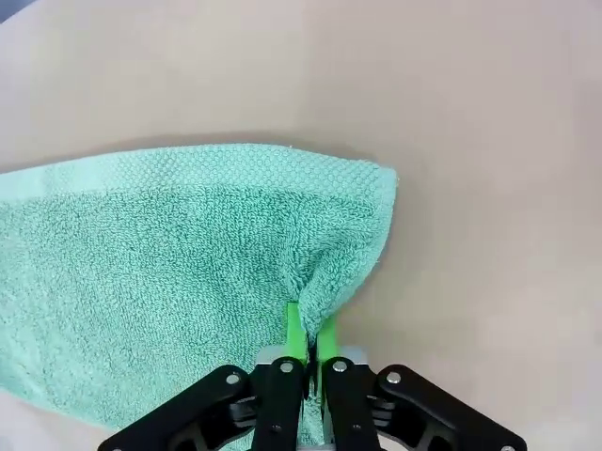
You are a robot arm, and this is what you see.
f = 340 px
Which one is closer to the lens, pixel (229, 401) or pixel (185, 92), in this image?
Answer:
pixel (229, 401)
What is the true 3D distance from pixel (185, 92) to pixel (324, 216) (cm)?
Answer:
7.9 centimeters
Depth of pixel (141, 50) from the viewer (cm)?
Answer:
12.4 centimeters
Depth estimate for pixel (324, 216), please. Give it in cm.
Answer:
12.5 centimeters
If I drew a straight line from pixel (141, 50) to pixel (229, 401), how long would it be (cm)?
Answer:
14.4 centimeters
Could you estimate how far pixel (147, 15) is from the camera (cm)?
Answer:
11.9 centimeters
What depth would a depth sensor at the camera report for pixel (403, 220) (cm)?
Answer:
14.0 centimeters
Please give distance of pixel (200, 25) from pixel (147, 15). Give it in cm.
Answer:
2.9 centimeters
